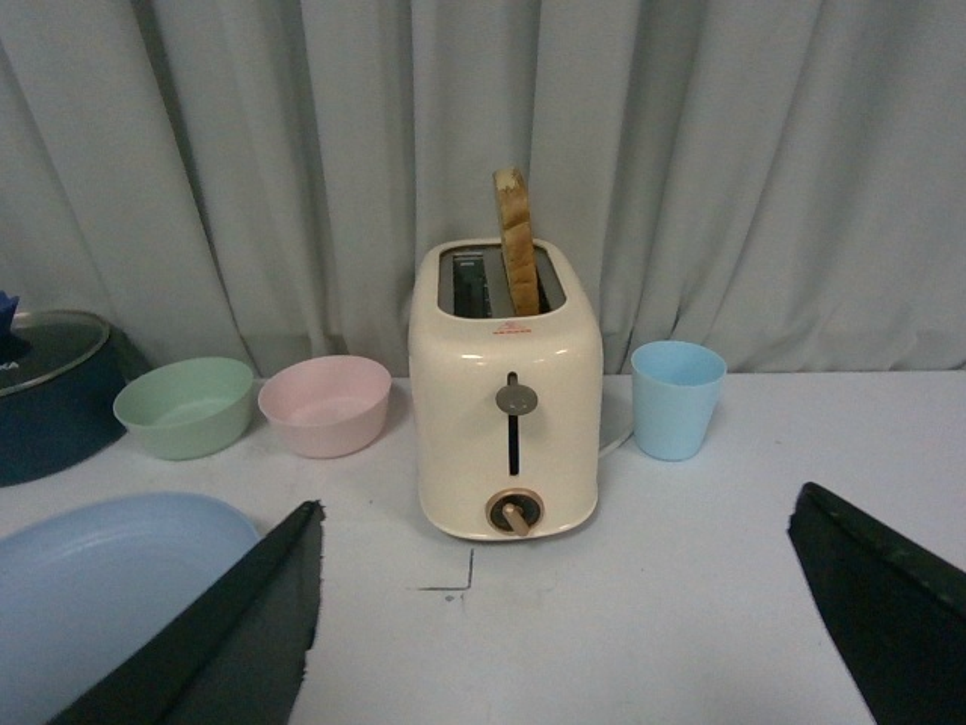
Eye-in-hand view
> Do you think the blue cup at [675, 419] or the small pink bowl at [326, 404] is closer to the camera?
the blue cup
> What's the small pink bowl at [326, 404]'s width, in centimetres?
11.1 centimeters
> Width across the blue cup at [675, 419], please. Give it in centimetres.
6.2 centimeters
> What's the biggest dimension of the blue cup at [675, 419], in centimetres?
9.8 centimeters
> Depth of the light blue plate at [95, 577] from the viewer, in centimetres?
39.8 centimeters
